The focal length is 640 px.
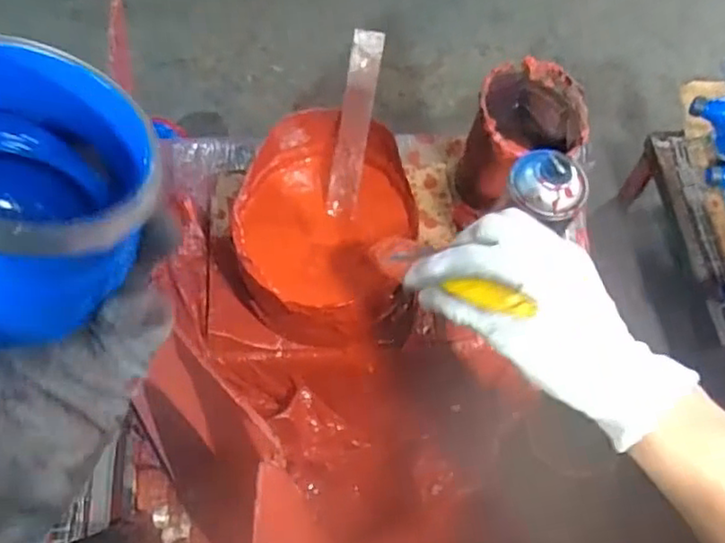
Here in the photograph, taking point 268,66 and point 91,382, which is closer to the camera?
point 91,382

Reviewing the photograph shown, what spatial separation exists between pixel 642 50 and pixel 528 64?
63.1cm

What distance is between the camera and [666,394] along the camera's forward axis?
346 millimetres

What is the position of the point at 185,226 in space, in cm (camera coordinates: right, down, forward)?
(-17.5, -4.5, 63.1)

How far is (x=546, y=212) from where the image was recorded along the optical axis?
0.51m

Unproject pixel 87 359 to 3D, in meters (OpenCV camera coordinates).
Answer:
(-0.105, 0.034, 0.243)

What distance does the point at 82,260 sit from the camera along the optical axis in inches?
7.75

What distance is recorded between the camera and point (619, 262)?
93.8 centimetres

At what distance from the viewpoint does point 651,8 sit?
1.17 m

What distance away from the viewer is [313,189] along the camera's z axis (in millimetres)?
576

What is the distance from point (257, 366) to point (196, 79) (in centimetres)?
59.5

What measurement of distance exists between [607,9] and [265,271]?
0.95 meters

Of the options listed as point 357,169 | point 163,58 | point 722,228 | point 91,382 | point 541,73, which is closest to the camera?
point 91,382

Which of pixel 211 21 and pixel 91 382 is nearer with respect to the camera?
pixel 91 382

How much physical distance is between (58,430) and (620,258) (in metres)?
0.86

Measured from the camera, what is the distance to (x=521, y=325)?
377 mm

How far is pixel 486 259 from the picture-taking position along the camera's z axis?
0.38 m

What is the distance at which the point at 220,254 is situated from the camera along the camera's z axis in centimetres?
62.3

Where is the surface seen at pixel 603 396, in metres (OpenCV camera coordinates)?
(0.132, 0.069, 0.350)

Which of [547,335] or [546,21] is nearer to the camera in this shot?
[547,335]

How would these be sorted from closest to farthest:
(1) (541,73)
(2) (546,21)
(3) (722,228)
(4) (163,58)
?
(1) (541,73)
(3) (722,228)
(4) (163,58)
(2) (546,21)

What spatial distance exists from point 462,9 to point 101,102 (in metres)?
1.02

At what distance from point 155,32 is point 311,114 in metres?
0.60
